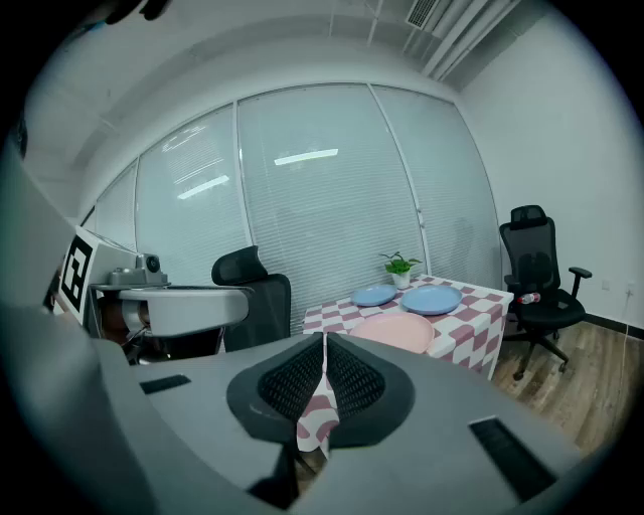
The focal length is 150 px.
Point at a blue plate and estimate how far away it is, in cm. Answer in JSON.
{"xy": [374, 296], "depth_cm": 79.1}
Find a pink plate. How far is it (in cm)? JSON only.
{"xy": [408, 331], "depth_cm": 43.1}
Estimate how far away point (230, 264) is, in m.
0.729
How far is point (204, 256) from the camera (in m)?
0.829
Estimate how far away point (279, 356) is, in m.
0.070
